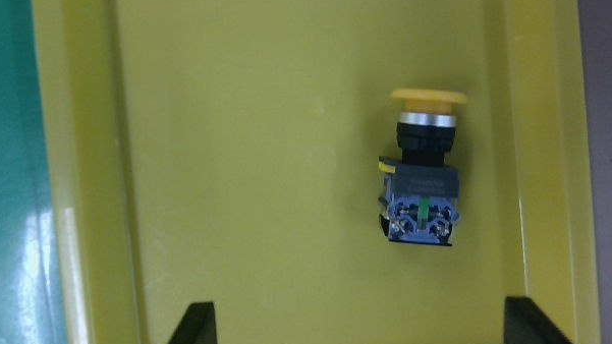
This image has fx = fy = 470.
<question>How far is the yellow cap at pixel x=427, y=101 displaced sideways from the gripper fingers (cm)? Positive means left.</question>
<answer>-4.8</answer>
<question>How far do you have to raise or lower the gripper, in its own frame, to point straight at the yellow cap at pixel x=427, y=101 (cm)? Count up as positive.</question>
<answer>+6.7</answer>
<question>How far ahead of the fingertips, along the approach axis, is the yellow cap at pixel x=427, y=101 (cm)?</question>
<answer>11.8</answer>
